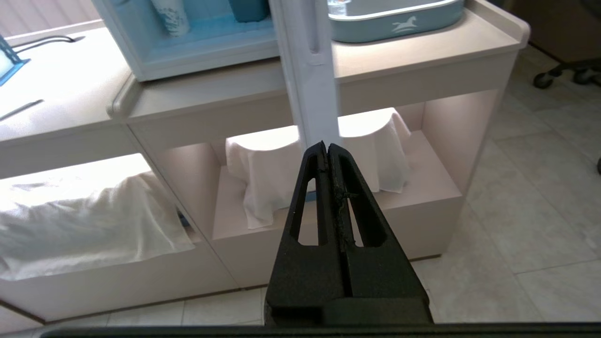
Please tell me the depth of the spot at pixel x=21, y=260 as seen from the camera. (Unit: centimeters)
Around 102.0 cm.
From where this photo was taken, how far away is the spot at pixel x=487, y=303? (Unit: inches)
Depth: 43.3 in.
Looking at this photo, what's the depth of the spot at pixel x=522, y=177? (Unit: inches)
Maybe 56.2 in.
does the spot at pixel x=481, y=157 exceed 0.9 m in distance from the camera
Yes
